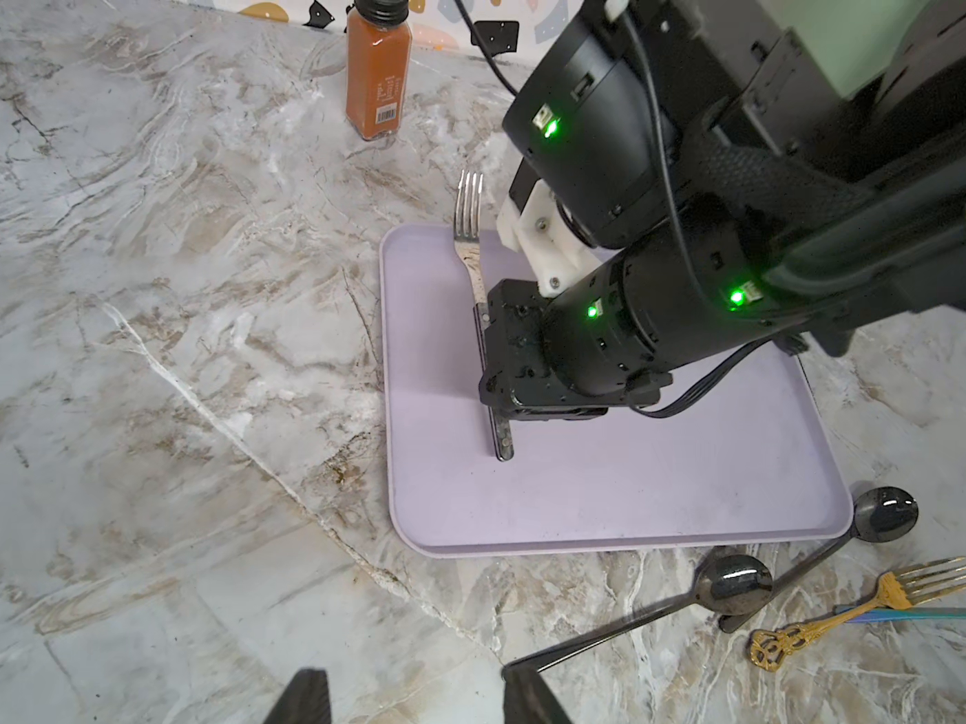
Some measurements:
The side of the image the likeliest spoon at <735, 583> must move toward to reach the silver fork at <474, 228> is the left.
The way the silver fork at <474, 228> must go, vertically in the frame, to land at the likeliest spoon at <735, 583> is down.
